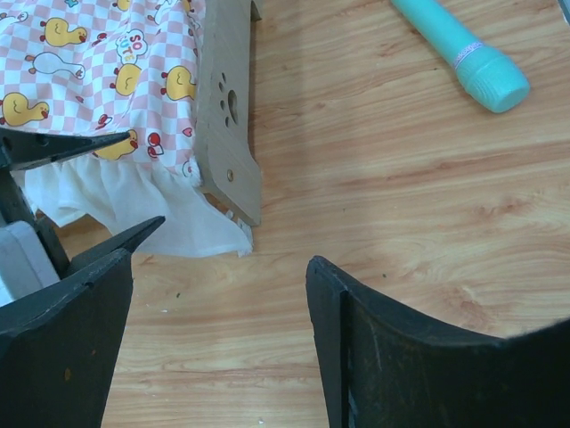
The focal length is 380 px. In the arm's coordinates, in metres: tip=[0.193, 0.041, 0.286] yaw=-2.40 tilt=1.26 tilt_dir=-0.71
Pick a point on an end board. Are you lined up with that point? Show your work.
End board: at (228, 107)
Where the gripper would land, going straight down: (325, 318)
Gap right in the picture: about -0.065 m
Gap up in the picture: about 0.200 m
Picture right, in the arm's axes = (cos(yaw), sin(yaw)) = (cos(-2.40), sin(-2.40)) = (-0.737, -0.675)
Picture up, in the arm's axes = (-sin(yaw), cos(yaw)) = (0.675, -0.737)
Move = gap right * picture right + gap up * picture up = -0.065 * (-0.737, -0.675) + 0.200 * (0.675, -0.737) = (0.183, -0.104) m
Goal = tip + move = (0.193, 0.041) + (0.183, -0.104) = (0.376, -0.063) m
Length of the move = sqrt(0.183^2 + (-0.104)^2) = 0.210 m
Lined up (within 0.02 m)? 0.210 >= 0.02, so no
